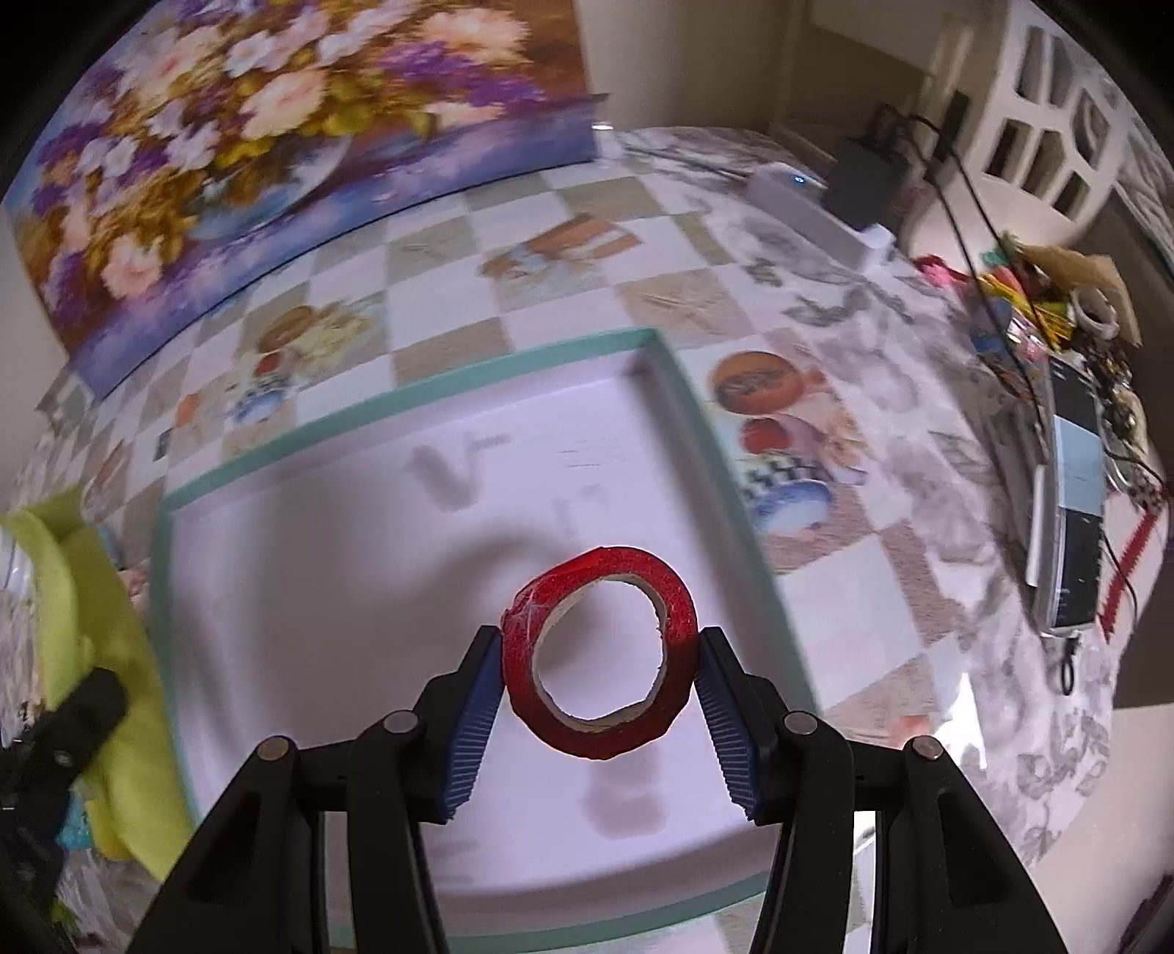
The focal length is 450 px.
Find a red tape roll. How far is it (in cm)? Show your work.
Pixel: (540, 604)
Opposite edges: (507, 688), (695, 619)
Size in the image = √((695 - 507)² + (688 - 619)²) = 200 px
Real size ≈ 5.2 cm
Depth = focal length · real size / size in the image = 450 · 5.2 / 200 = 11.7 cm
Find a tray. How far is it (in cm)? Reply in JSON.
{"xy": [328, 571], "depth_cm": 18.3}
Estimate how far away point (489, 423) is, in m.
0.206
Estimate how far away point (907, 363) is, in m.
0.220
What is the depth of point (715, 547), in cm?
18.0
